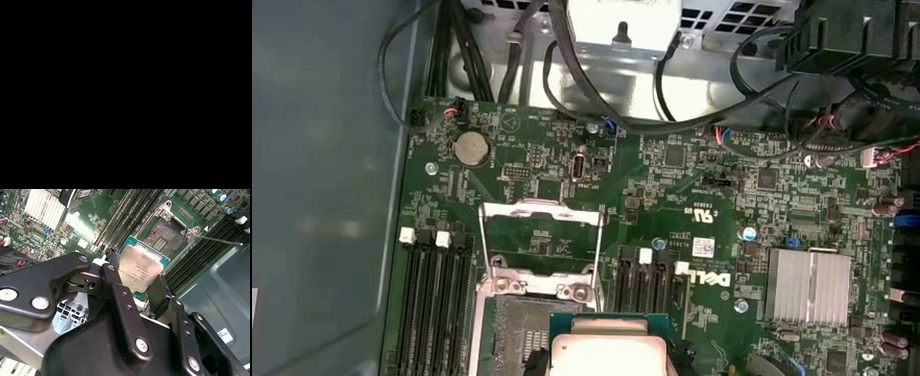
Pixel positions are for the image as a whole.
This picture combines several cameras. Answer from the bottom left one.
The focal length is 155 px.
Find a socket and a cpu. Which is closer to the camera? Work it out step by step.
Socket: at (164, 235), depth ≈ 22.3 cm
Cpu: at (138, 269), depth ≈ 15.0 cm
Compare the depths: 15.0 < 22.3
Closer: cpu
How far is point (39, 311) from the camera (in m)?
0.059
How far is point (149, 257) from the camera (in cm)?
14.4
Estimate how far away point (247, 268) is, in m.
0.198
